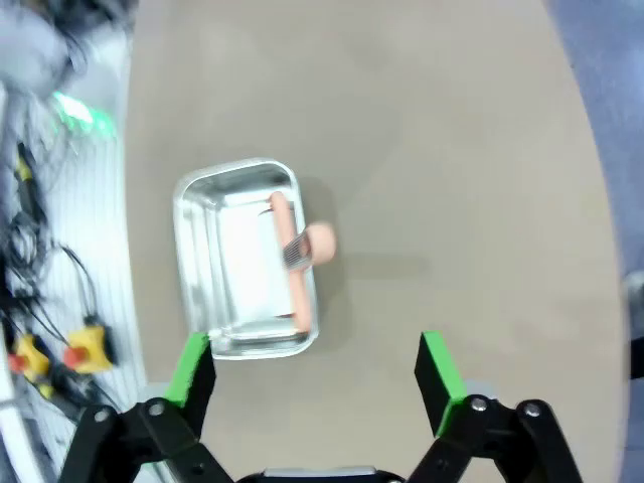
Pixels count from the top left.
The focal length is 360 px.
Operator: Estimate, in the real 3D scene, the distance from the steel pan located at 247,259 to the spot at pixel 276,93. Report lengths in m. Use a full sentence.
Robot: A straight line from the steel pan located at 247,259 to the spot at pixel 276,93 would be 0.195 meters long.
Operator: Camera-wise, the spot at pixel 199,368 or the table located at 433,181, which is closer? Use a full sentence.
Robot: Weighing the spot at pixel 199,368 against the table located at 433,181 for camera distance, the nearer is the spot at pixel 199,368.
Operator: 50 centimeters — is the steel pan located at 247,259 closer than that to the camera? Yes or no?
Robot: yes
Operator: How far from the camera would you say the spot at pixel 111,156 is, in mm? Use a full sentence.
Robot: The spot at pixel 111,156 is at a depth of 605 millimeters.
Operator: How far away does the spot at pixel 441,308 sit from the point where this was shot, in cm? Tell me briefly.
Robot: The depth of the spot at pixel 441,308 is 35.8 centimeters.
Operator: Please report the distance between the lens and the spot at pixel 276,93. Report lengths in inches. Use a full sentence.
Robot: The spot at pixel 276,93 lies at roughly 15.7 inches from the camera.
